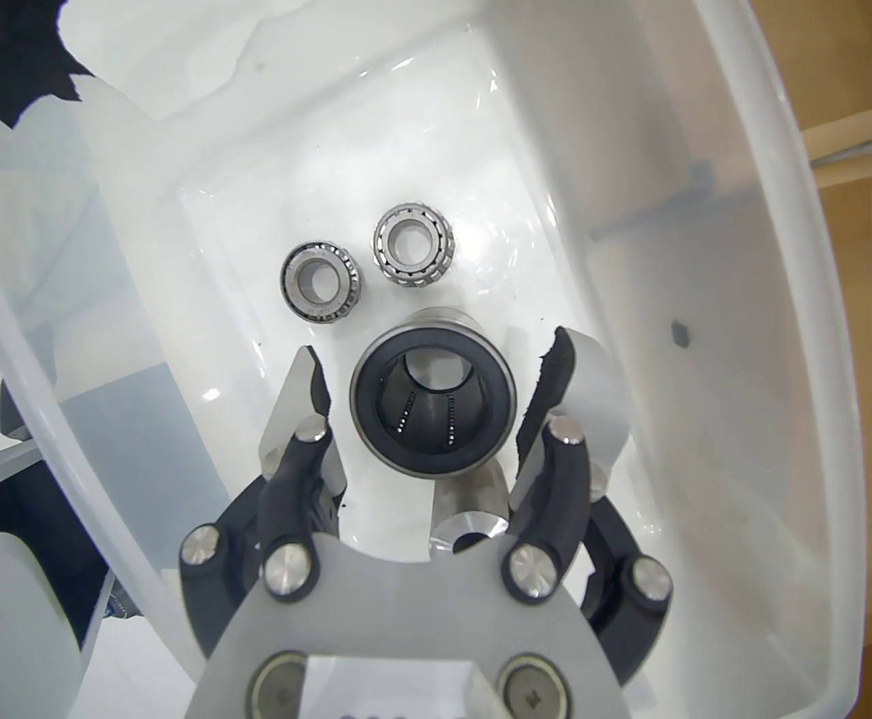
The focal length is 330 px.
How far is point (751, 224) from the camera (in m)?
0.06
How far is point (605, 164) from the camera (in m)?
0.11
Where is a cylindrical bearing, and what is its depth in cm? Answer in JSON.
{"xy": [416, 218], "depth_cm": 13.9}
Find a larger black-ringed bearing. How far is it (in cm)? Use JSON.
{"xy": [389, 353], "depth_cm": 10.1}
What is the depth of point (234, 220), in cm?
16.2
